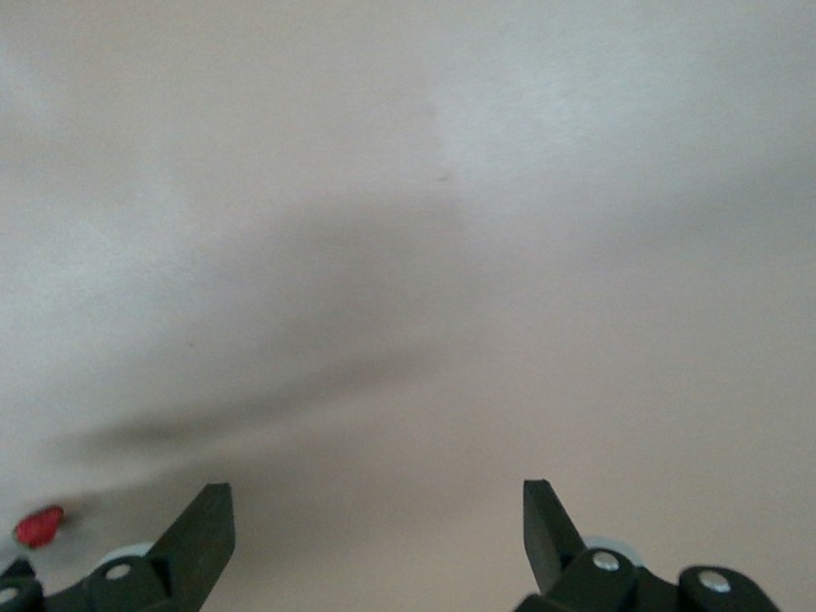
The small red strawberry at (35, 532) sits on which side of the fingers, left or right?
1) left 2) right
1) left
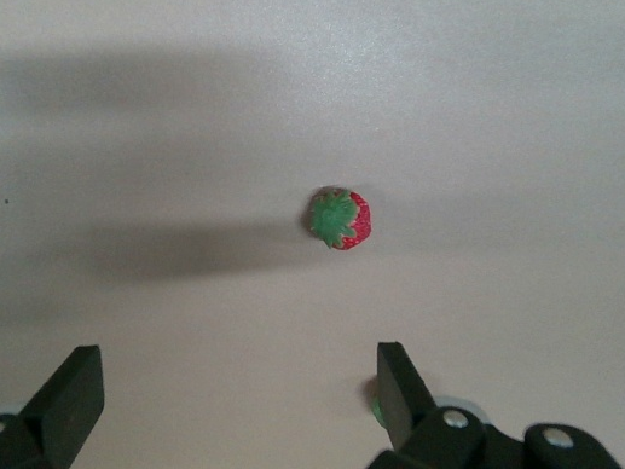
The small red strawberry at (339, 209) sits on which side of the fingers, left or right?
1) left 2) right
2) right
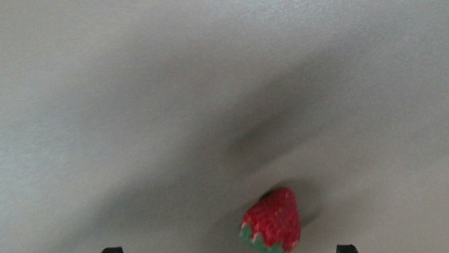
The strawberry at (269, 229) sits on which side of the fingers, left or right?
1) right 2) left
1) right
